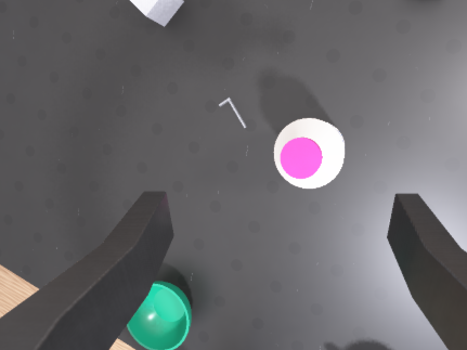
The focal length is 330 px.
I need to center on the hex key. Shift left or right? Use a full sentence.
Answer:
From the hand's current position, the hex key is to the left.
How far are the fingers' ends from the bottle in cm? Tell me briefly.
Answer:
Straight-line range from the fingertips to the bottle: 12.0 centimeters.
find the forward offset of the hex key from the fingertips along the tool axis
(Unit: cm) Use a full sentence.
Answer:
In the pointing direction, the distance still to close between the jaws and the hex key is 29.7 centimeters.
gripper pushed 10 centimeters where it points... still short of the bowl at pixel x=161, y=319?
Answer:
yes
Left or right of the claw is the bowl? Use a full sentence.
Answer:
To grasp the bowl, the jaws have to slide left.
